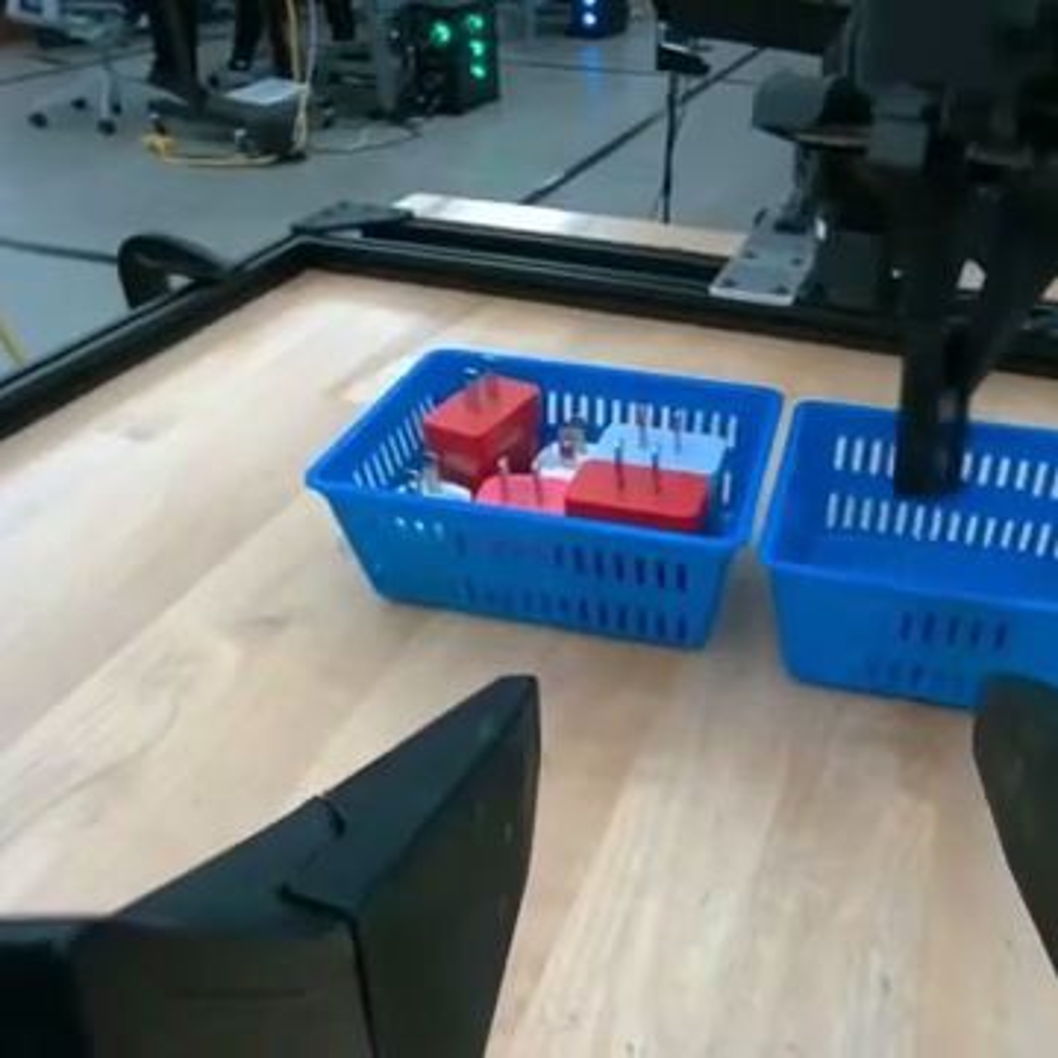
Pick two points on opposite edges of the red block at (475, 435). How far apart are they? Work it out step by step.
Actual size ≈ 4.4 cm
Edge pixels: (433, 454), (535, 409)
Size in pixels = √((535 − 433)² + (454 − 409)²) = 111 px
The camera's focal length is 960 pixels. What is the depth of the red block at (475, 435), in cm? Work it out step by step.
Depth = focal length × actual size / size in pixels = 960 × 4.4 / 111 = 38.1 cm
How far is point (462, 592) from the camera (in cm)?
34.4
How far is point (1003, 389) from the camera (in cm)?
51.5
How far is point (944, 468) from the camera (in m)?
0.34
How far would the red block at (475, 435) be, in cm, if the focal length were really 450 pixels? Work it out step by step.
Depth = focal length × actual size / size in pixels = 450 × 4.4 / 111 = 17.8 cm
